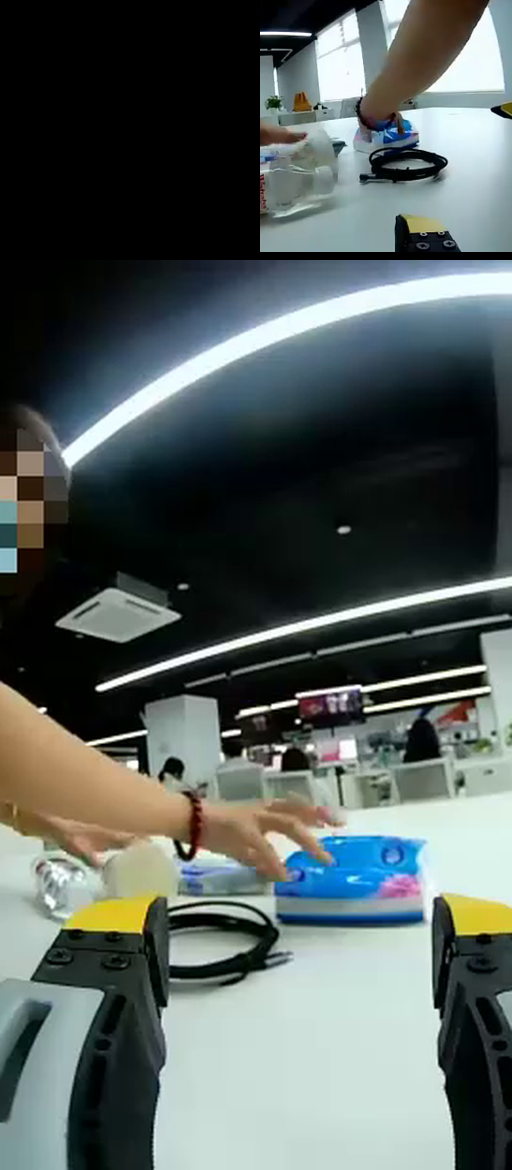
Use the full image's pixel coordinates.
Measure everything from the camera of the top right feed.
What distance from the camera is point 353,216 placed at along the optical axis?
19.4 cm

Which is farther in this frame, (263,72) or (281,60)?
(281,60)

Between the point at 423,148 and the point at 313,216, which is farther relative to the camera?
the point at 423,148

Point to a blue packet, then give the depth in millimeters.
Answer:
(390, 137), 422 millimeters

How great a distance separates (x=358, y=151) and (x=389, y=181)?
0.189 m

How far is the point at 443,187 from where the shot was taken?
10.13 inches

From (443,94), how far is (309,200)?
2.635 meters

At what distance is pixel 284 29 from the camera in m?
4.133

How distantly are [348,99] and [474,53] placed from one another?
1.921 m

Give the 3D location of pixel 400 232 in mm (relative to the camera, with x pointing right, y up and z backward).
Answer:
(12, -58, -100)

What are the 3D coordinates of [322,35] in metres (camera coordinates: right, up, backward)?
(-1.651, 2.554, -4.994)

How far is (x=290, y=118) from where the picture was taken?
356.1 cm

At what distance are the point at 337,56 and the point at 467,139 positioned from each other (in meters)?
4.623

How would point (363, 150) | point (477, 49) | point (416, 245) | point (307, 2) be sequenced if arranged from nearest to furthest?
point (416, 245) → point (363, 150) → point (477, 49) → point (307, 2)

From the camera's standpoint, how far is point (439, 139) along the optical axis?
0.561 metres

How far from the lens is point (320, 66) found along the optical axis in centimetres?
521.5

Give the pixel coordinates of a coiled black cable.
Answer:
[405, 162]

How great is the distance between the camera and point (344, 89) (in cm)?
453.6

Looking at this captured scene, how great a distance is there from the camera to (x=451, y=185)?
261mm
